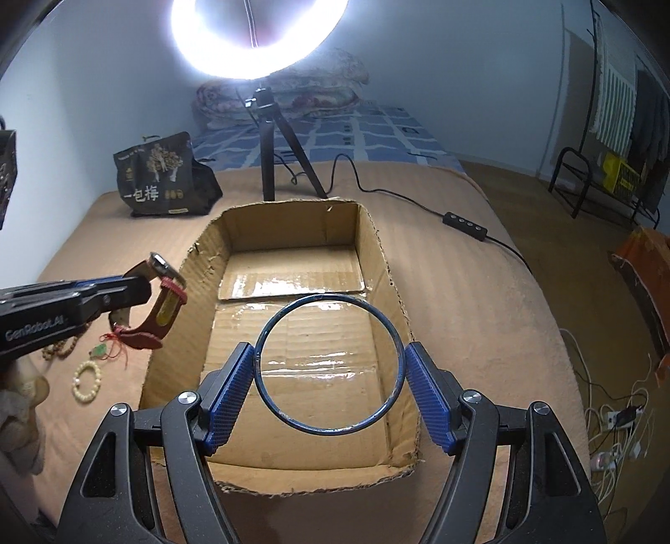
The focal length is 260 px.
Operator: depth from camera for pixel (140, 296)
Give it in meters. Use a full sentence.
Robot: From the viewpoint of this photo, pixel (140, 296) is 0.131 meters away.
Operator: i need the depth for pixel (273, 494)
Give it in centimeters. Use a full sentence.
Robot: Measured from the camera, pixel (273, 494) is 9.1 centimeters away.
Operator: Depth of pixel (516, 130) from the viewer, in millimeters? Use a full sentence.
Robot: The distance from the camera to pixel (516, 130) is 1172 millimeters.
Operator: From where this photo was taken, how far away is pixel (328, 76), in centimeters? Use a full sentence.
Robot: Pixel (328, 76) appears at a camera distance of 78.3 centimeters.
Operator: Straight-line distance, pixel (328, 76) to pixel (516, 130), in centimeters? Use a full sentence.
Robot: distance from pixel (328, 76) to pixel (516, 130) is roughly 133.9 centimeters
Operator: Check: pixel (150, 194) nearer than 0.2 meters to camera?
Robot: No
